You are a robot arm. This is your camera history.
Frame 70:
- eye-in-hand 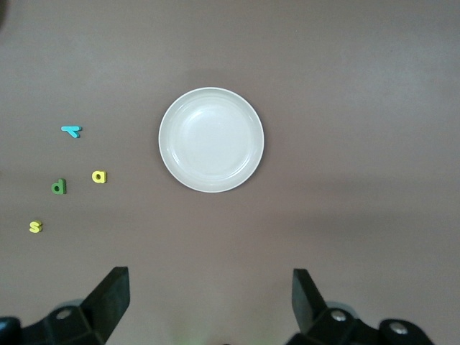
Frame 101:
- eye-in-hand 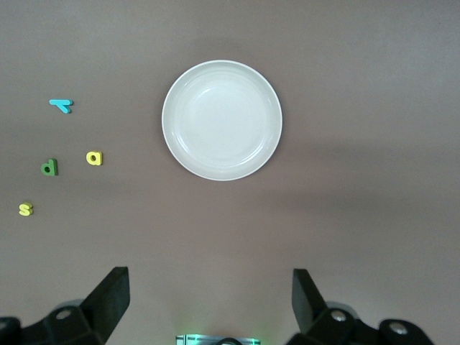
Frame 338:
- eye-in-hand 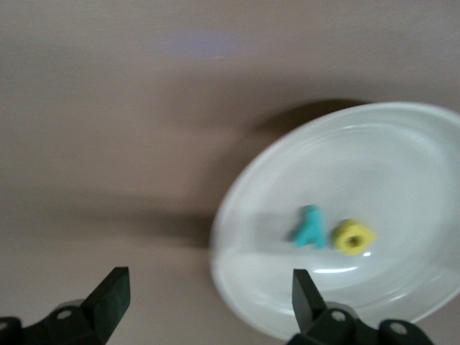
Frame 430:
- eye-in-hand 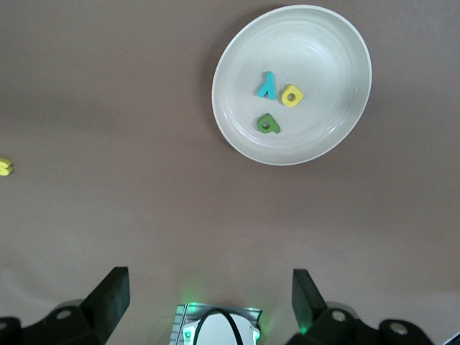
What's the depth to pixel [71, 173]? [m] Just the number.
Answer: 0.42
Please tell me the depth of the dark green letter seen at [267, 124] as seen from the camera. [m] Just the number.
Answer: 0.38
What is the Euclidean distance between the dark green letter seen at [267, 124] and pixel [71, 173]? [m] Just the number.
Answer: 0.30
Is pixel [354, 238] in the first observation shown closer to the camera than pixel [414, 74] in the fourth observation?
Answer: nope
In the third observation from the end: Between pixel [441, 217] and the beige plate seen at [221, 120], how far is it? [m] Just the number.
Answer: 0.46
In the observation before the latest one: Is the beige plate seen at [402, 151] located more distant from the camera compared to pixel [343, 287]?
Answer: nope
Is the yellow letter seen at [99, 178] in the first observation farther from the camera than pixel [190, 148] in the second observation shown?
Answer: yep
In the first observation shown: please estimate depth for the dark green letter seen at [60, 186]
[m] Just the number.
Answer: 0.56
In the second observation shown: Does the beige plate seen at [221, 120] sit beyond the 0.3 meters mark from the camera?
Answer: yep
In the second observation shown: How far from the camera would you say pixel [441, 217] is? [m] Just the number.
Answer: 0.53
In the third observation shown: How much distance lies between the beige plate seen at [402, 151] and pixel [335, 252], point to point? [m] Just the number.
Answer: 0.09
